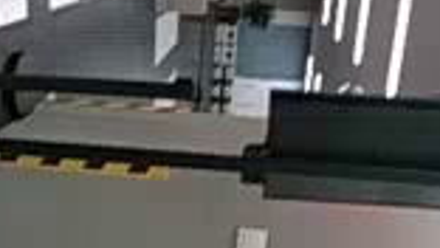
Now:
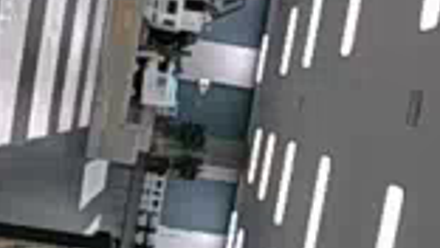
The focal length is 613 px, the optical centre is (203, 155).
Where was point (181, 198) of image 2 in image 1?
[255, 47]
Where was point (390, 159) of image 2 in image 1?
out of view
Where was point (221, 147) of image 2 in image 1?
out of view
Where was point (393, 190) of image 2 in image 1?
out of view
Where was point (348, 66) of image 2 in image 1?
out of view
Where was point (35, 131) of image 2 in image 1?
out of view
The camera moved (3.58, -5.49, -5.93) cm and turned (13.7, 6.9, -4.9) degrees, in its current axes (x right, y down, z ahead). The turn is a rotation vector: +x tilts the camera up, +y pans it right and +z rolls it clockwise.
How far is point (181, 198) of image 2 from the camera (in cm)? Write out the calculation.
Match in image 1: (255, 47)
Lens distortion: small
Without the rotation = (255, 47) rotated by (-13.7, -6.9, 4.9) degrees = (183, 196)
Shift in x = 183 - 181 = 2 px, too small to triangulate
Depth ≈ 1241.2 cm
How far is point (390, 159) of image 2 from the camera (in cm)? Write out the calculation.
Match in image 1: out of view, so can't triangulate
Depth ≈ 485.4 cm
